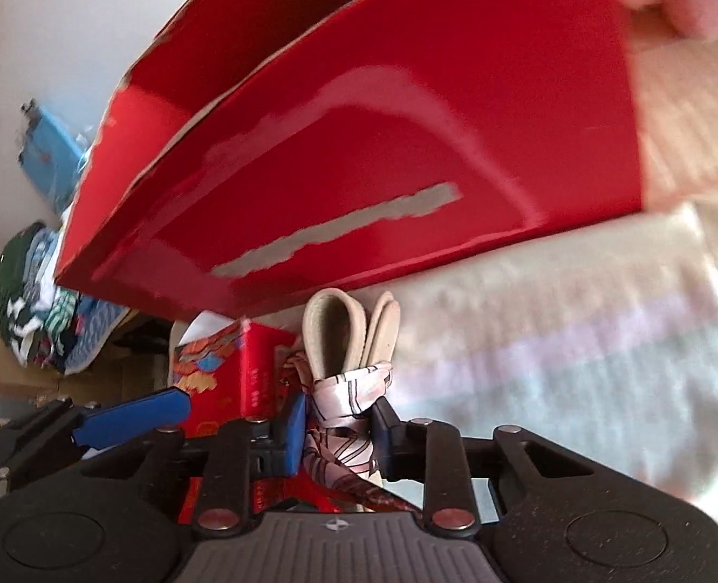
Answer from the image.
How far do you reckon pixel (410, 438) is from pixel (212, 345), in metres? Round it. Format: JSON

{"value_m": 0.14}

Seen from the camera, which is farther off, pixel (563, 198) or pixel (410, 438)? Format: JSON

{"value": "pixel (563, 198)"}

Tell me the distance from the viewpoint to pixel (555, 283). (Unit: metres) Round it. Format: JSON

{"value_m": 0.14}

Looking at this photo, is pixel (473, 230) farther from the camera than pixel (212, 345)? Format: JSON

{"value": false}

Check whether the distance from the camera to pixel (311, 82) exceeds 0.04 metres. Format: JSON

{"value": true}

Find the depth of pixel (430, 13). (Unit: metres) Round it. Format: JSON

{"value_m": 0.06}

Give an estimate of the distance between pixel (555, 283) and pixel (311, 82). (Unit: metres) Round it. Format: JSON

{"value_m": 0.12}

